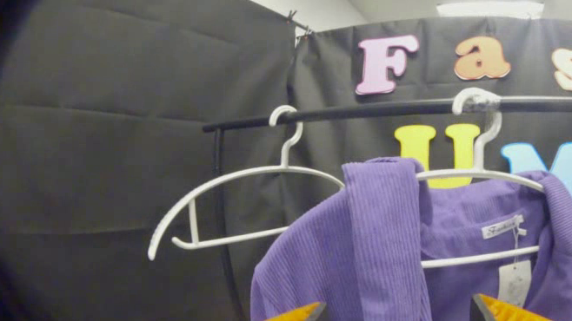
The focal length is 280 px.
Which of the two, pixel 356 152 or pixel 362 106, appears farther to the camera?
pixel 356 152

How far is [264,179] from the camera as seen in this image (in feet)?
3.909

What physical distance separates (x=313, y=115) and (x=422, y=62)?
96.6 centimetres

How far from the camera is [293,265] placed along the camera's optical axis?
0.222 m

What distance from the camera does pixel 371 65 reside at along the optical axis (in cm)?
118.4

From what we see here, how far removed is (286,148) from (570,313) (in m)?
0.478

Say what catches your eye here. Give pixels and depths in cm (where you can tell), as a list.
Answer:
- purple garment (392, 280): 17.2 cm
- white paper tag (513, 281): 22.4 cm
- white hanger (481, 173)

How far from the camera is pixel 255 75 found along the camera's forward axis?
1.268 metres

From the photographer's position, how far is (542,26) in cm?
72.7

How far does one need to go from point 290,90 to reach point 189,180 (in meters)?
0.723

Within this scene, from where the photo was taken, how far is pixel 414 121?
1.011 metres

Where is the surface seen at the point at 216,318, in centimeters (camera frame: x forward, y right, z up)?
(96.0, -36.4, -71.0)

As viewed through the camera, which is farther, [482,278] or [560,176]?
[560,176]

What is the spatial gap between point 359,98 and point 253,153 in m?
0.545

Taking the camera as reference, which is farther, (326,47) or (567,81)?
(326,47)

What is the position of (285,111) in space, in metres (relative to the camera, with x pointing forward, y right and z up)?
(0.414, -0.003, 0.082)

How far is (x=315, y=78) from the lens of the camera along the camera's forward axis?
1.350 meters

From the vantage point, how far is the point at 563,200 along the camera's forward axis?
0.187m
